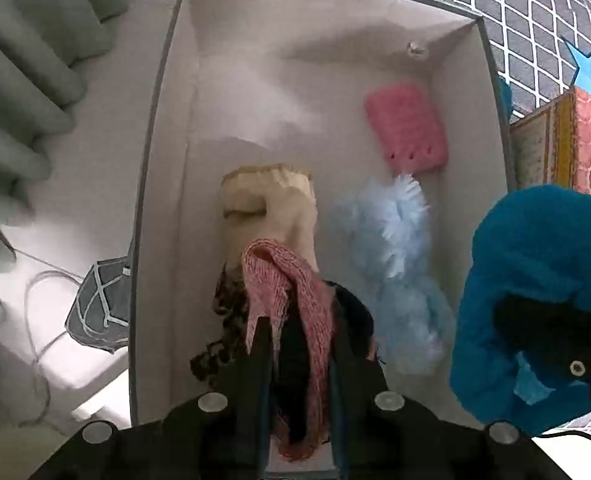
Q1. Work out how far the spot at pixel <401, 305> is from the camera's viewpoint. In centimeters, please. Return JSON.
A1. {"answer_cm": 22.7}

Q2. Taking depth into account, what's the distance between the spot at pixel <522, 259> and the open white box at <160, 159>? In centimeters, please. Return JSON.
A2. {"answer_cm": 17.7}

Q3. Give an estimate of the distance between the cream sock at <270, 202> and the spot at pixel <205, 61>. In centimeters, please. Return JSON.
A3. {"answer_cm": 14.6}

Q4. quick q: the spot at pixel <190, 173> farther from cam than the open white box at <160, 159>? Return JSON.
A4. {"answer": true}

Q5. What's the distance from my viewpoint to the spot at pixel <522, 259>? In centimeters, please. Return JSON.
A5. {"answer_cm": 10.6}

